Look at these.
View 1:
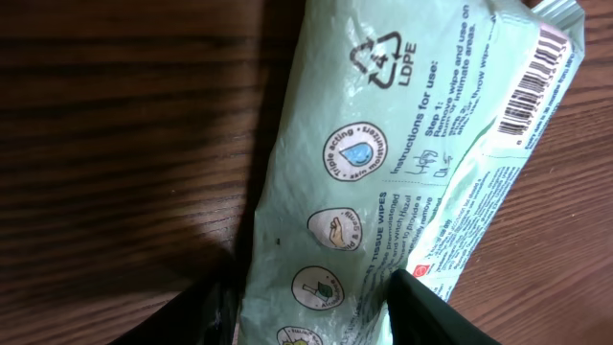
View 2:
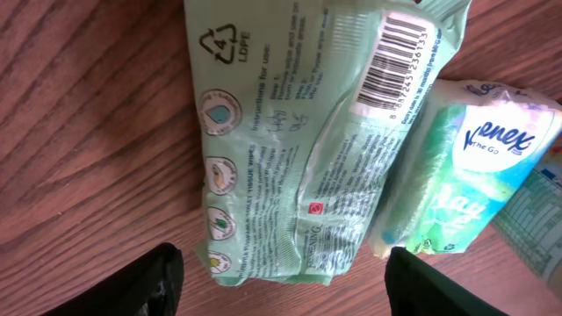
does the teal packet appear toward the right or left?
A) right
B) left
A) right
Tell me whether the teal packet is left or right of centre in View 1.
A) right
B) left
A) right
